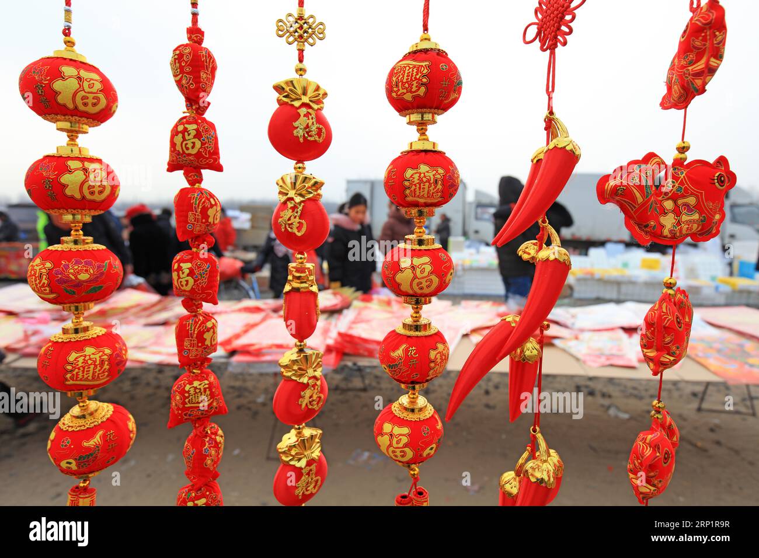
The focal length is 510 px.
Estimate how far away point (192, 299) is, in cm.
157.2
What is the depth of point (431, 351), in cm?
138.9
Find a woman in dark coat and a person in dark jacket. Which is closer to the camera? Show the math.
Woman in dark coat: at (352, 247), depth ≈ 483.4 cm
Person in dark jacket: at (508, 252), depth ≈ 412.3 cm
Depths: 412.3 < 483.4
Answer: person in dark jacket
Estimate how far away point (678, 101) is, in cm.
127.9
